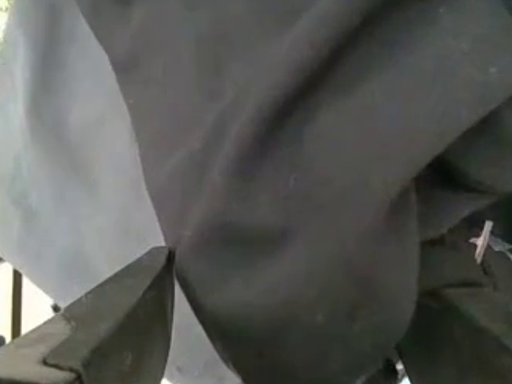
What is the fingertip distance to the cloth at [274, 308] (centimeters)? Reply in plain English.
The gap from the gripper tips to the cloth at [274, 308] is around 1.7 centimeters.
